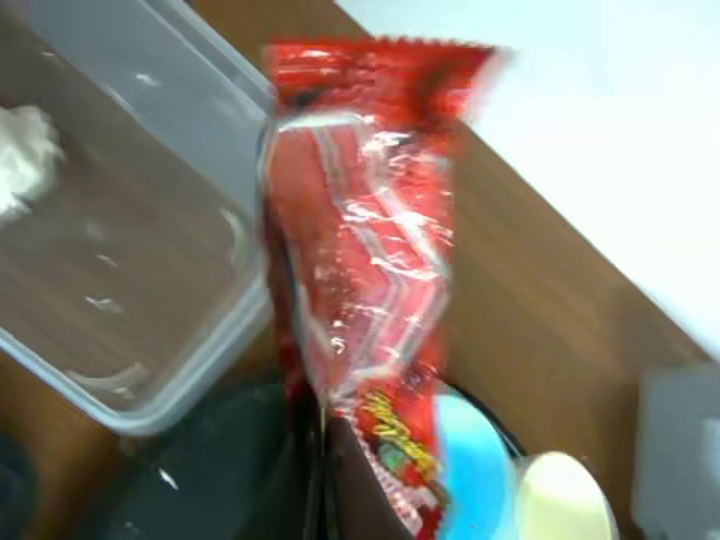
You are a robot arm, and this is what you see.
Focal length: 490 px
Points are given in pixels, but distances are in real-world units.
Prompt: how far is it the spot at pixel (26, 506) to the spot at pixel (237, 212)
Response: around 211 millimeters

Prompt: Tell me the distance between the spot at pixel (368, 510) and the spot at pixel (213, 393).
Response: around 243 millimeters

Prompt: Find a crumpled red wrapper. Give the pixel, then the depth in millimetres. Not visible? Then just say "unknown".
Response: (365, 255), 96 millimeters

